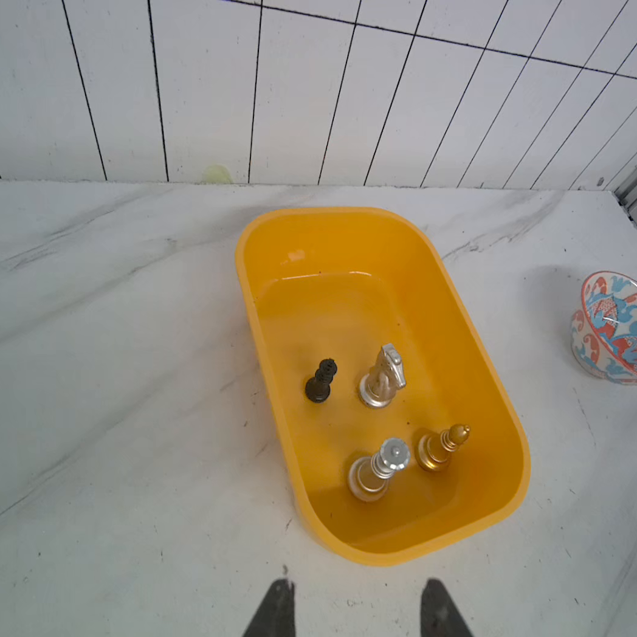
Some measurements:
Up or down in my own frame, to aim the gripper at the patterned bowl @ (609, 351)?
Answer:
down
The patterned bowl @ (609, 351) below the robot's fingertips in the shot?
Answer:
no
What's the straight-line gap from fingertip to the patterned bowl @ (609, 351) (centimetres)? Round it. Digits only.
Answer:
36
